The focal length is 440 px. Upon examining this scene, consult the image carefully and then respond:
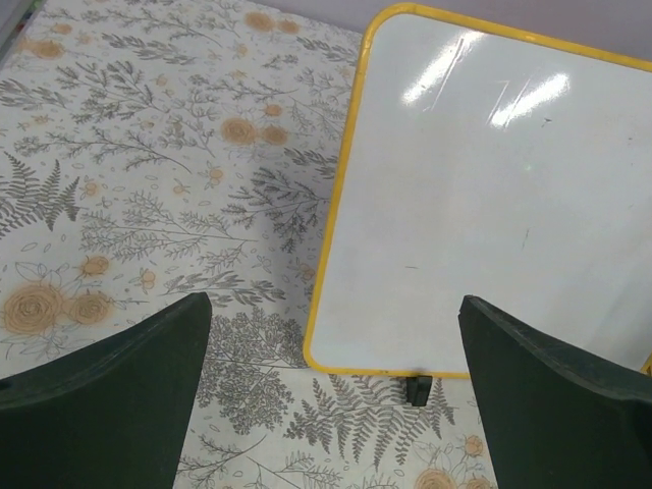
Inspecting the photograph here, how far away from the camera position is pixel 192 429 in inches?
13.37

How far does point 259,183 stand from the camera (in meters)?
0.466

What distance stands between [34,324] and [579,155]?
1.418 ft

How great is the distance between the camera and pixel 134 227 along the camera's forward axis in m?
0.410

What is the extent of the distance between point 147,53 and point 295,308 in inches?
13.87

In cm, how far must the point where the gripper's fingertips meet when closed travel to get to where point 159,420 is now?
6.5

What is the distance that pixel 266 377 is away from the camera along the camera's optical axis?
372 mm

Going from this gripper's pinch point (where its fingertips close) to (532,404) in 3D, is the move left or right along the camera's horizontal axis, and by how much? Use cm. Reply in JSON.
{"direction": "right", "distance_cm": 4.1}

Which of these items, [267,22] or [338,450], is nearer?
[338,450]

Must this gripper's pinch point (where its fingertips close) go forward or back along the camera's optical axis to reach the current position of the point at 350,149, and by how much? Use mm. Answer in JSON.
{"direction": "forward", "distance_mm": 135}

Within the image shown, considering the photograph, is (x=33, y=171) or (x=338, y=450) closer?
(x=338, y=450)

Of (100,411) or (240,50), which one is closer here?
(100,411)

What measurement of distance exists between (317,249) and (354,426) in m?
0.171

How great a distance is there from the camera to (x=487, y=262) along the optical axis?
0.336m

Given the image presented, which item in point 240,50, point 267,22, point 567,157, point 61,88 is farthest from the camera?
point 267,22

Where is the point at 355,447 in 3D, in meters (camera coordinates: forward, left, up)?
(0.361, -0.024, -0.169)

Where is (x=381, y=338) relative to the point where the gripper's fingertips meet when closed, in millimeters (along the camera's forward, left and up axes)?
(207, -42, -57)

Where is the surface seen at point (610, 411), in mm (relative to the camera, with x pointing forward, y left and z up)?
(65, -44, -26)

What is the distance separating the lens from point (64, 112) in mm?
451

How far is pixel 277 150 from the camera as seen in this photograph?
49.4 centimetres

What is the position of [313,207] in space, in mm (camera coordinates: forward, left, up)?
(468, 13, 39)

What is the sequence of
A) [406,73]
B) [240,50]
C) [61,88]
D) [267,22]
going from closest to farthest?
[406,73]
[61,88]
[240,50]
[267,22]

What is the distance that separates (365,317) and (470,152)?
0.481ft

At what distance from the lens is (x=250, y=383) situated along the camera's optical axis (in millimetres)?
367

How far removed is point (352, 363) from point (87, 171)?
1.011 ft

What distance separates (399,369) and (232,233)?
20.2 centimetres

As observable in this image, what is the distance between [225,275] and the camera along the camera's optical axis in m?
0.408
